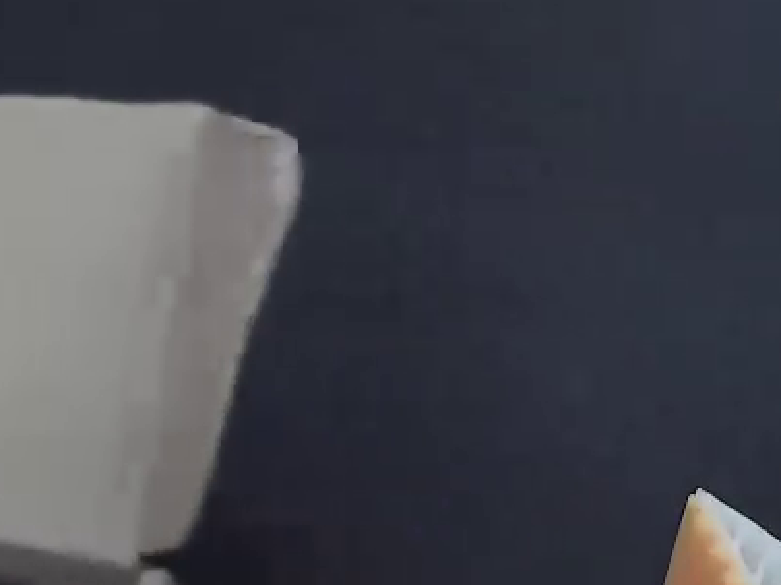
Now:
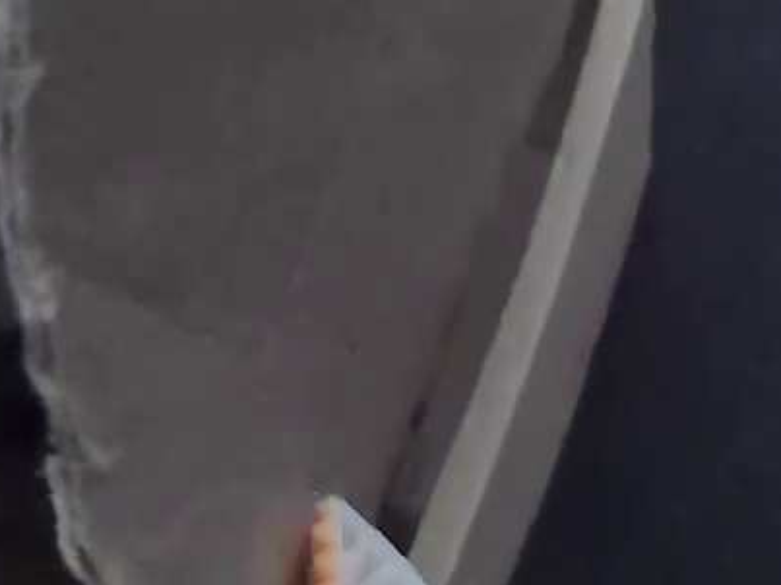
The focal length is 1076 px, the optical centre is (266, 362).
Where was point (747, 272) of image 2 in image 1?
out of view
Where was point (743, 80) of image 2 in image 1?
out of view
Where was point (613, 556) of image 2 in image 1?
out of view
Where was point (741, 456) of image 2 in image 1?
out of view
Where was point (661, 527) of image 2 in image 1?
out of view
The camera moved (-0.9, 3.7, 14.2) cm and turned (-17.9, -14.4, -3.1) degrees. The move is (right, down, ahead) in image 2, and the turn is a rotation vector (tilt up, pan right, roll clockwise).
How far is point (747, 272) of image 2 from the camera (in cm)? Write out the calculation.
Same point in image 1: out of view, so can't triangulate
Estimated depth ~ 20.8 cm
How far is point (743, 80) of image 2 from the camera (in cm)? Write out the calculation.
Same point in image 1: out of view, so can't triangulate
Estimated depth ~ 21.5 cm
